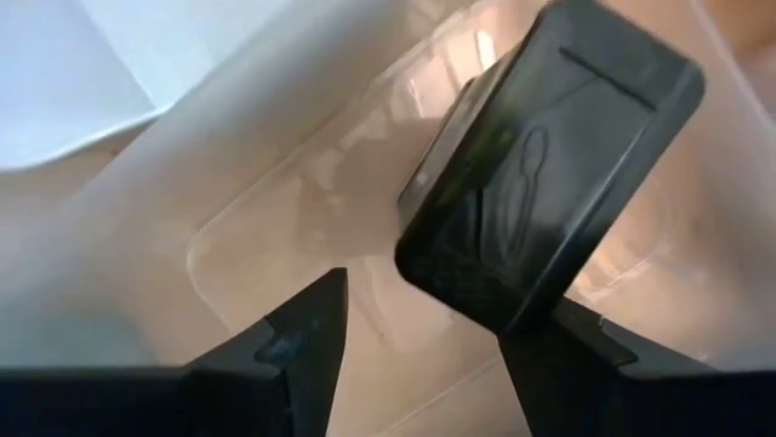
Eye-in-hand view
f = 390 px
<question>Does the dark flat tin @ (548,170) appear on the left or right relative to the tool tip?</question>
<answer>right</answer>
